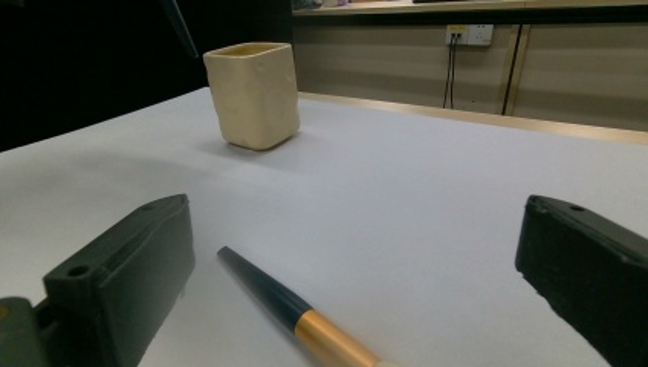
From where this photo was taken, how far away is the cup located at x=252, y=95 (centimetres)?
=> 35.2cm
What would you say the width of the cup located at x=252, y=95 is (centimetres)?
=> 9.7cm
